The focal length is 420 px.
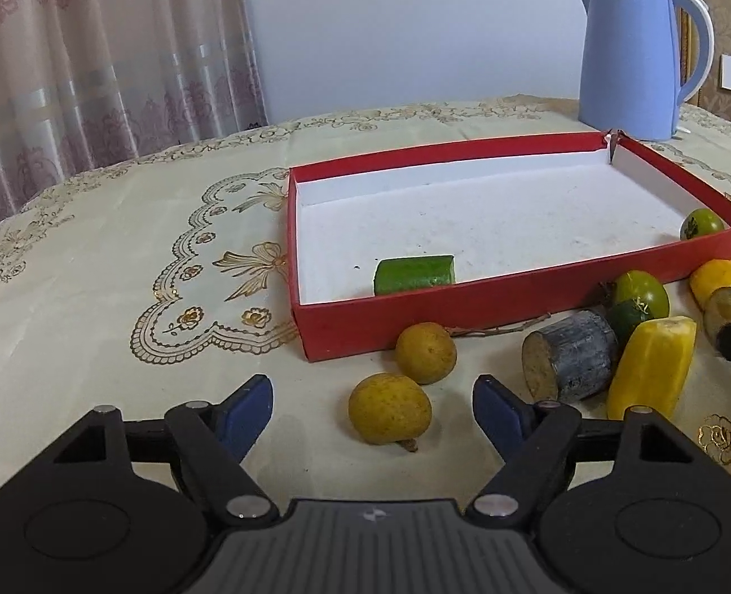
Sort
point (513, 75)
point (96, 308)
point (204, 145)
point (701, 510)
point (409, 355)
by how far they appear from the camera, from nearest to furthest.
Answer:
1. point (701, 510)
2. point (409, 355)
3. point (96, 308)
4. point (204, 145)
5. point (513, 75)

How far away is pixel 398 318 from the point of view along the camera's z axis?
0.622ft

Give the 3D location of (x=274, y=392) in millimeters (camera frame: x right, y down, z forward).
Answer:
(-42, 45, 190)

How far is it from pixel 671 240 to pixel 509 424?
0.250m

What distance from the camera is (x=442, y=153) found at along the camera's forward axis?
13.47 inches

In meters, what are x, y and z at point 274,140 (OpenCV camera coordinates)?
(-0.123, -0.210, 0.533)

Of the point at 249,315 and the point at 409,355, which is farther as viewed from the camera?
the point at 249,315

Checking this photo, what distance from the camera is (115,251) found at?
329 mm

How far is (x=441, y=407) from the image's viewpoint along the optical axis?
0.564 feet

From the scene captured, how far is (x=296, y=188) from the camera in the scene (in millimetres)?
327

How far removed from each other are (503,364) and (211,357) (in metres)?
0.147

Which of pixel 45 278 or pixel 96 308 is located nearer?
pixel 96 308

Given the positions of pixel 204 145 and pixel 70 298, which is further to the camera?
pixel 204 145

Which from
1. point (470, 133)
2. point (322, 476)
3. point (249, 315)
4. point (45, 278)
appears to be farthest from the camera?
point (470, 133)

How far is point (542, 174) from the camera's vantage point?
1.154ft

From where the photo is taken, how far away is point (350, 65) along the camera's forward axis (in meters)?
1.146

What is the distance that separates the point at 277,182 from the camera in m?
0.403

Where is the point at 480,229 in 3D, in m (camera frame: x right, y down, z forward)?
(0.080, -0.046, 0.283)

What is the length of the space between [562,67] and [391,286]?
118.4 centimetres

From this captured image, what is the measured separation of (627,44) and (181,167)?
0.614 meters

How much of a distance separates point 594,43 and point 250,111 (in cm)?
111.9

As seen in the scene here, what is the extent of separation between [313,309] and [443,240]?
0.127 m

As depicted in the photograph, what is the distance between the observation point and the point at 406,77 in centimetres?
113.5
